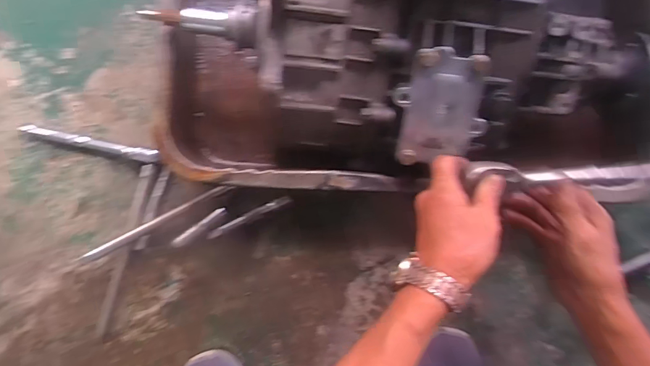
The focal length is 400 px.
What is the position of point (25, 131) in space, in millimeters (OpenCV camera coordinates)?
(-404, -69, 541)

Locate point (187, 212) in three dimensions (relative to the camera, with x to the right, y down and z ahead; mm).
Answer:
(-189, 41, 556)

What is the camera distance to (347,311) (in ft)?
1.899

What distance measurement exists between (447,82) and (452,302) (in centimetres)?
21.8

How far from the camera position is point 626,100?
504 millimetres

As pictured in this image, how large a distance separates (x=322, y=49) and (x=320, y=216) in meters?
0.256

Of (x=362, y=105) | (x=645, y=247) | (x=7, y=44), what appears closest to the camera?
(x=362, y=105)

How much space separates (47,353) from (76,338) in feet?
0.171

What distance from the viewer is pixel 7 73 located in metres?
0.544

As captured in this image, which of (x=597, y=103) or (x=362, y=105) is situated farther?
(x=597, y=103)

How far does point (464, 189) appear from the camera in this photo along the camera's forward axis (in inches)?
14.74

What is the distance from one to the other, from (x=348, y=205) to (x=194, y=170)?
225 mm

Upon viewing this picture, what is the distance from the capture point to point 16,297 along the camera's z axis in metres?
0.554

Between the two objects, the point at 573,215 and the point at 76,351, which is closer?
the point at 573,215

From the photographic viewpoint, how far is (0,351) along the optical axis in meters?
0.547

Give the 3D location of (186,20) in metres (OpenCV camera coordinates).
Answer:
(-0.154, -0.180, 0.445)

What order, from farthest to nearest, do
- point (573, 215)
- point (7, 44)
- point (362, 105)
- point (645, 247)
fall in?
point (645, 247)
point (7, 44)
point (362, 105)
point (573, 215)

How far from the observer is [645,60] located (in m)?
0.463

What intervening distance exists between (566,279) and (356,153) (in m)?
0.250

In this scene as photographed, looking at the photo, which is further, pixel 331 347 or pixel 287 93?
pixel 331 347

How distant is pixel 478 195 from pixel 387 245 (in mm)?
229

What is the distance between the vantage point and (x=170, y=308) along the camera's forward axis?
0.568 m

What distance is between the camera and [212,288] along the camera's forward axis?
576mm
